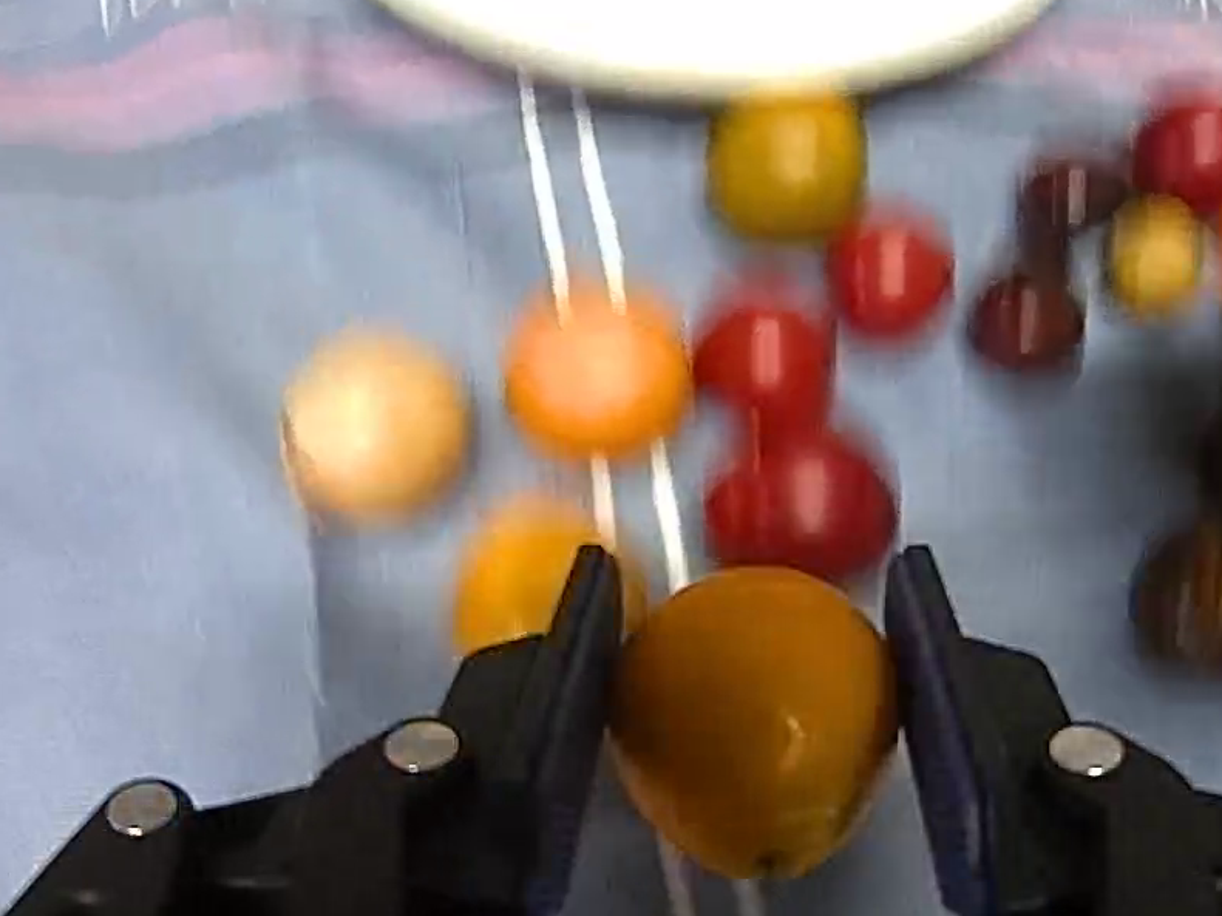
Question: Hey, can you tell me if the small orange fruit at (598, 374) is narrower than 0.8 inches?
A: No B: Yes
Answer: A: No

Question: With the camera as the reference point, is the smooth yellow-orange round fruit at (753, 695) farther or closer than the small orange fruit at (598, 374)?
A: closer B: farther
Answer: A: closer

Question: With the small orange fruit at (598, 374) as the fixed target, is the smooth yellow-orange round fruit at (753, 695) moved down or up in the image?
A: down B: up
Answer: B: up

